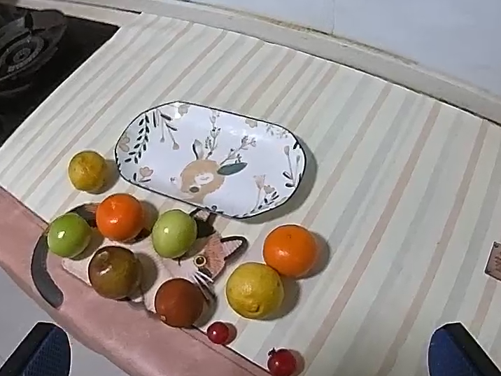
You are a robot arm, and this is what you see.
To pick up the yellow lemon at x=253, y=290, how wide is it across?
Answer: Around 6.2 cm.
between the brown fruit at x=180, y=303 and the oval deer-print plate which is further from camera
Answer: The oval deer-print plate.
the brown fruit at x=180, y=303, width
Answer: Around 5.4 cm.
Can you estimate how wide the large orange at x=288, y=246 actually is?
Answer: Around 6.3 cm.
